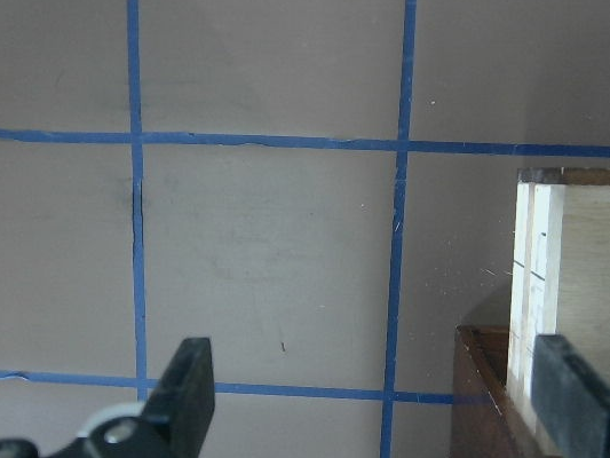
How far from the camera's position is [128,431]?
102mm

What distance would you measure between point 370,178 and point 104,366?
0.32 metres

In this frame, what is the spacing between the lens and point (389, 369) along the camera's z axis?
508mm

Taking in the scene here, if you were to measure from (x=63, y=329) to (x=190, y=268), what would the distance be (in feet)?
0.46

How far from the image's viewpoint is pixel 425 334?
1.636ft

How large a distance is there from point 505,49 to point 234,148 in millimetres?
252

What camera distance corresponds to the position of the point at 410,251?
486 millimetres

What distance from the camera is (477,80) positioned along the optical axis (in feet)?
1.49

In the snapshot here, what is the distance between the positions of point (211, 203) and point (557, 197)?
0.30 meters

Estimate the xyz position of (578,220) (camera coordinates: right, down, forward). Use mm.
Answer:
(183, -6, 349)

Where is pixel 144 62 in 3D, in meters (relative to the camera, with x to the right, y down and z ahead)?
(-0.141, -0.148, 0.477)

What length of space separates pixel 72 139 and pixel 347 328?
30.6 cm

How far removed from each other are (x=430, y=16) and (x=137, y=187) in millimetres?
302

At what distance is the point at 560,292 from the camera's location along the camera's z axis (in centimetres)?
35.6

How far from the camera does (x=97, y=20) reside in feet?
1.56

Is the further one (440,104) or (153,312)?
(153,312)

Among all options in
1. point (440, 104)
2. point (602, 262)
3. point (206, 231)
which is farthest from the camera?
point (206, 231)

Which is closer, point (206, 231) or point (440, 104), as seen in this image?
point (440, 104)

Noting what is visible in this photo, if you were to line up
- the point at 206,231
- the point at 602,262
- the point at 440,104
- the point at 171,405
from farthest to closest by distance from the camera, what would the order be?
1. the point at 206,231
2. the point at 440,104
3. the point at 602,262
4. the point at 171,405

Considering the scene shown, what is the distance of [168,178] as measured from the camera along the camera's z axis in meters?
0.49

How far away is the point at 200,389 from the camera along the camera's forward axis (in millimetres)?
134

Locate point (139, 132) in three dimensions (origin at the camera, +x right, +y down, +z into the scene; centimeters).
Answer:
(-14.9, -8.8, 48.9)

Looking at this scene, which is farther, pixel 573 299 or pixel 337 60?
pixel 337 60
